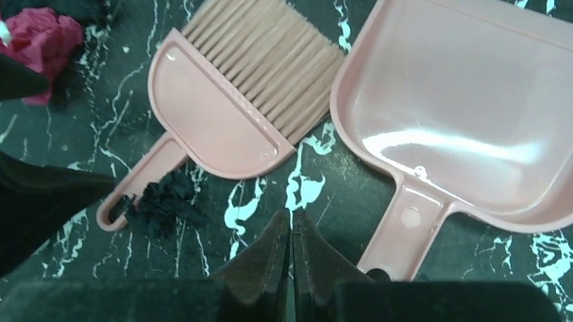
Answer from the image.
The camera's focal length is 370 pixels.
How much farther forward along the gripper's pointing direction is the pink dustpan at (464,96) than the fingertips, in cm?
Close to 8.9cm.
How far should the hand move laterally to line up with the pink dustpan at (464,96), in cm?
Something like 10.0cm to the right.
